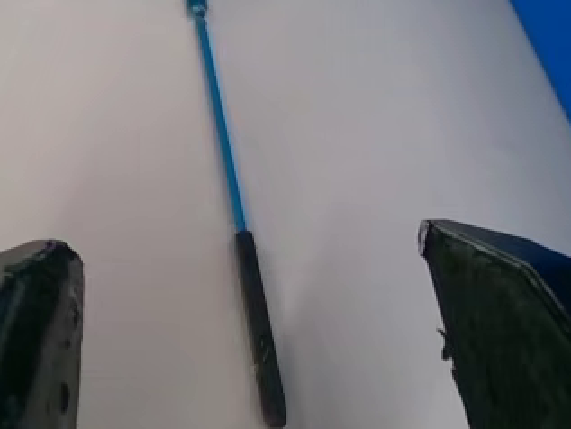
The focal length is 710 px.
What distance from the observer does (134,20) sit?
177 mm

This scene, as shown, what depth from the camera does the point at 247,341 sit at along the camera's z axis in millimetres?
143

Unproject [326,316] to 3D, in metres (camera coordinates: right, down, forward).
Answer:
(0.008, 0.021, 0.145)

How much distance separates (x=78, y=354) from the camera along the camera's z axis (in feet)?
0.29

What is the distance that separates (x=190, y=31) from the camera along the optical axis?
17.7cm

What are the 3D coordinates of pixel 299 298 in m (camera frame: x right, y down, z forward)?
(0.003, 0.017, 0.147)

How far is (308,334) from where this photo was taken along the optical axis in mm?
144

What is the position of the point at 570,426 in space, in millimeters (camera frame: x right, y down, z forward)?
(26, 19, 68)

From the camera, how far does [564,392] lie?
0.224 ft

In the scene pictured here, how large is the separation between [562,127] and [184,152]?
8.9 cm

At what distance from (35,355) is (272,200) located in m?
0.10

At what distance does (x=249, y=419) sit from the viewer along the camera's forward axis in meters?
0.14

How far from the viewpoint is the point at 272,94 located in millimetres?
169

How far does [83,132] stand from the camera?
162 millimetres
